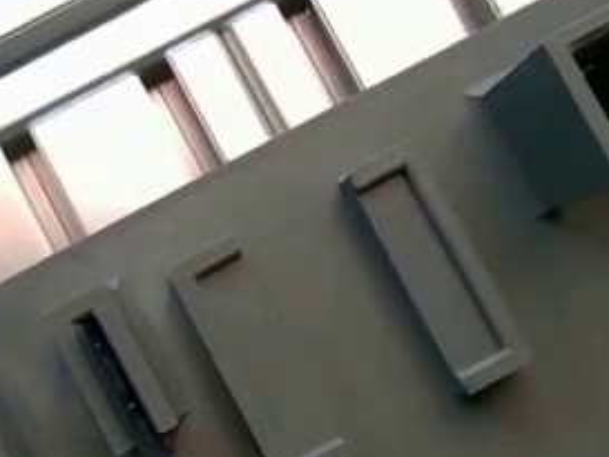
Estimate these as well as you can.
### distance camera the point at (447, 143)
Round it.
The camera is 23 cm from the point at (447, 143).

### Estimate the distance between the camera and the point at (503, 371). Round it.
About 21 cm.

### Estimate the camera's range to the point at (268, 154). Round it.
22 cm or so.

